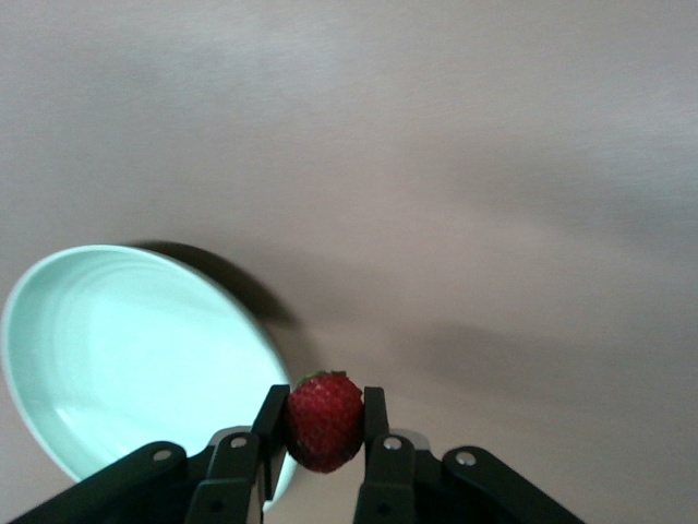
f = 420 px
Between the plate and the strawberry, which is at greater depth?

The plate.

